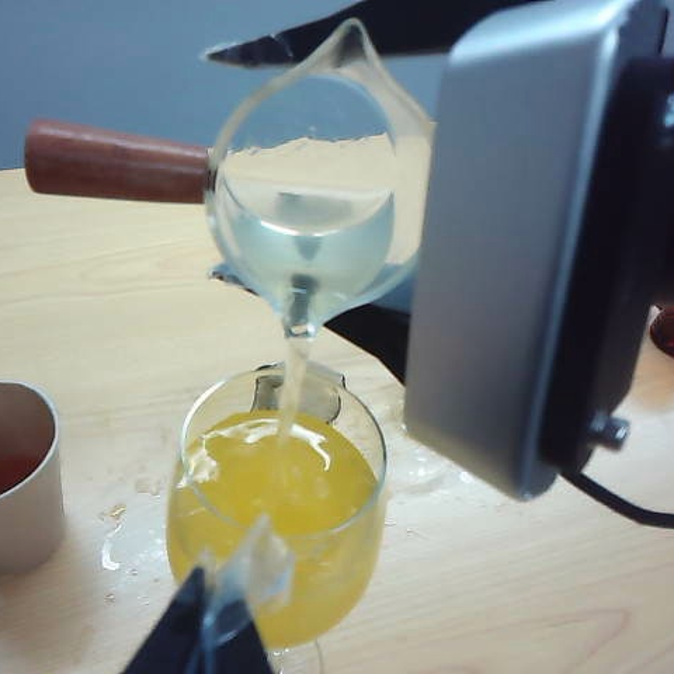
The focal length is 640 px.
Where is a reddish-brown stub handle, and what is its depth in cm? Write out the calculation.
Location: (79, 160)
Edges: (25, 154), (207, 174)
Size in the image = sqrt((207 - 25)^2 + (174 - 154)^2) = 183 px
Physical size: about 4.5 cm
Distance = focal length * physical size / size in the image = 640 * 4.5 / 183 = 15.7 cm
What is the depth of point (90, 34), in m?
0.656
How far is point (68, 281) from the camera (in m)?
0.547
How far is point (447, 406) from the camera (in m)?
0.103
